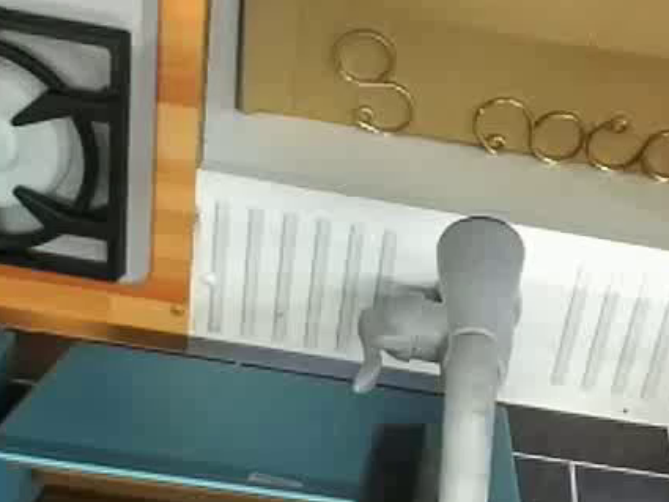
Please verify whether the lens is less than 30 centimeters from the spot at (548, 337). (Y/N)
N
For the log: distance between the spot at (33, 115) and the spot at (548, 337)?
303 millimeters
